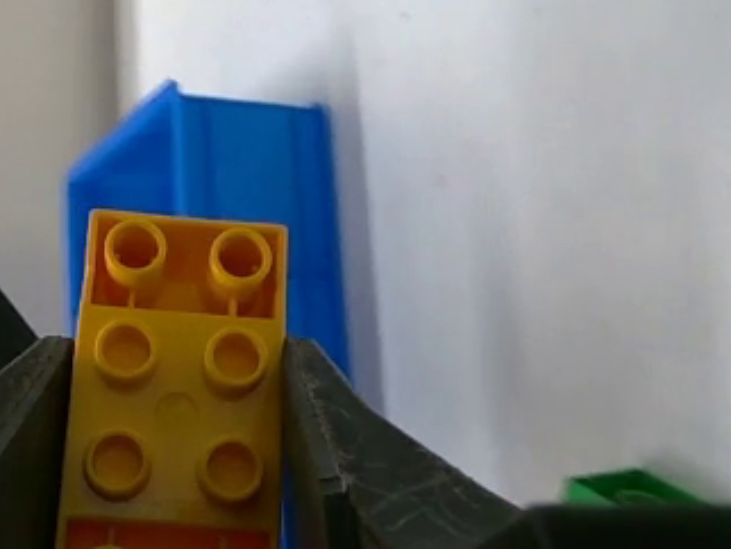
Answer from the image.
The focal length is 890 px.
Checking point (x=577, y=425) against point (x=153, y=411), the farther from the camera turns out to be point (x=577, y=425).
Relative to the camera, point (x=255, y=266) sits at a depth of 14.0 cm.
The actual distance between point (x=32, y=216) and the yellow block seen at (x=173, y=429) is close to 61.8 cm.
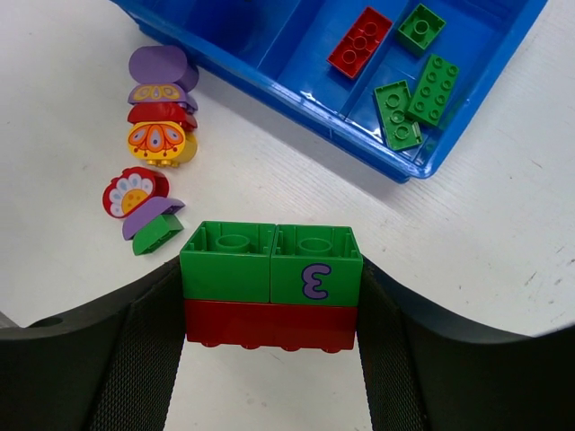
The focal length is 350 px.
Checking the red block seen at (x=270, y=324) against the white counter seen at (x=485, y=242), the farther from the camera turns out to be the white counter.
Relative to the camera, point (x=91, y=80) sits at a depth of 39.8 cm.
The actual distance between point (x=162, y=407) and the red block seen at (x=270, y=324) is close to 4.3 cm.
